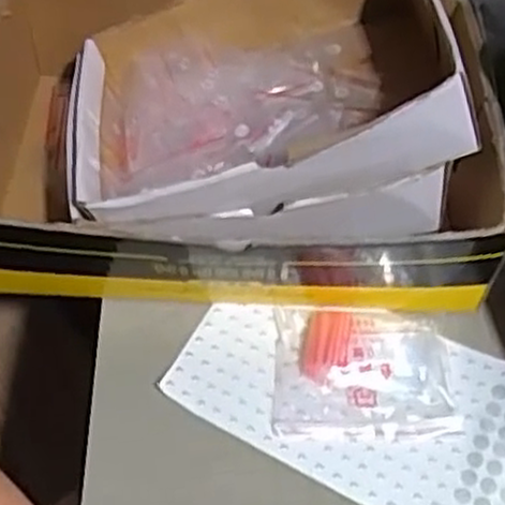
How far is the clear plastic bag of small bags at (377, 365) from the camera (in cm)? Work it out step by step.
Endpoints: (271, 419), (461, 419)
True span ≈ 12.2 cm
Apparent span = 461 - 271 = 190 px
Focal length ≈ 810 px
Distance from the camera = focal length * true span / apparent span = 810 * 12.2 / 190 = 52.0 cm
